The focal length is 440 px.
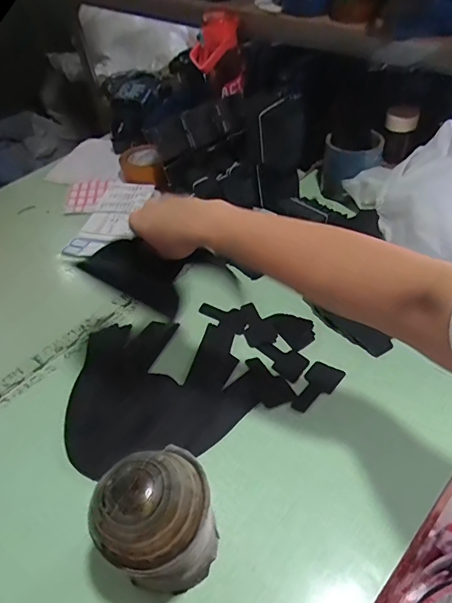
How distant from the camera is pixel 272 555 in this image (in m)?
0.461

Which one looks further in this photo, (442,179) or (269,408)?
(442,179)

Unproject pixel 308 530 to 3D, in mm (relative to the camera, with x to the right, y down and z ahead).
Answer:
(92, 253, 473)

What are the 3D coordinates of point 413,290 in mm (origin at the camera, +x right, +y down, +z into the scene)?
(151, -8, 354)

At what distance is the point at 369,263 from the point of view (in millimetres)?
373

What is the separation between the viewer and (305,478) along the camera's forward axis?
507 millimetres

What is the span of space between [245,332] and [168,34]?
51.63 inches

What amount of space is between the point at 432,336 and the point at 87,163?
0.922 meters

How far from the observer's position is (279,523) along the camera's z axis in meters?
0.482

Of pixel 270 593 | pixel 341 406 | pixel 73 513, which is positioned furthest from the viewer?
pixel 341 406

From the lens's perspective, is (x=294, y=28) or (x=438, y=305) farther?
(x=294, y=28)

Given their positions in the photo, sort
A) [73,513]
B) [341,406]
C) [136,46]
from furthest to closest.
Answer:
1. [136,46]
2. [341,406]
3. [73,513]

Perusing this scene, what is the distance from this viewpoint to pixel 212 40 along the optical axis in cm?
85.2

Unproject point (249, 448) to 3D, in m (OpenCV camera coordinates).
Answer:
(0.029, 0.182, 0.538)

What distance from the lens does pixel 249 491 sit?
507mm

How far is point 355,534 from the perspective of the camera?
46.1cm

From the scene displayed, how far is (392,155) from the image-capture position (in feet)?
2.952

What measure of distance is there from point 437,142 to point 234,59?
0.430 metres

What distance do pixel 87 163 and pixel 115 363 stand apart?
61.6cm

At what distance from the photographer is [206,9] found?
0.891 metres

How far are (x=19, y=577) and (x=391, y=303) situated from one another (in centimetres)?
48.8

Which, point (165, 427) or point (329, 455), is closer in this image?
point (329, 455)

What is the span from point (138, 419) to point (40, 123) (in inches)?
60.00
